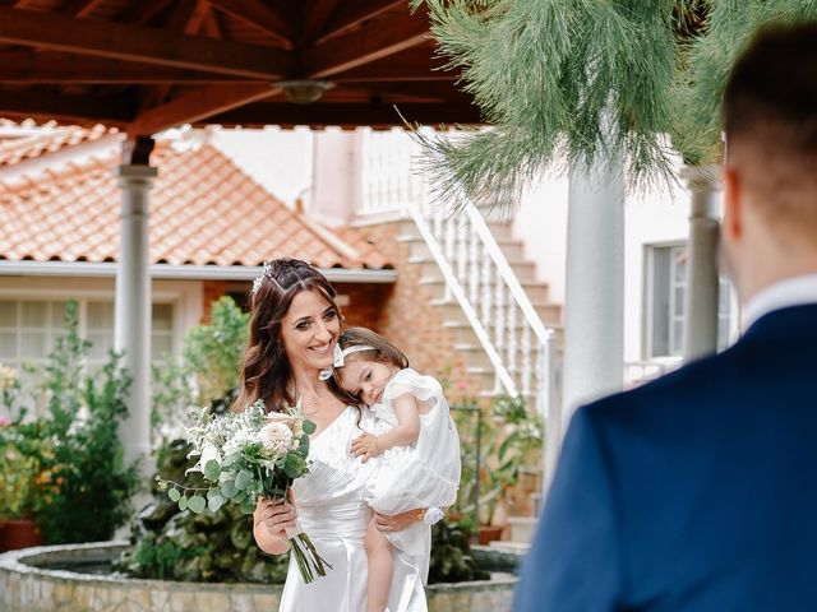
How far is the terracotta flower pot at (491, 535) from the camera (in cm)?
1288.3
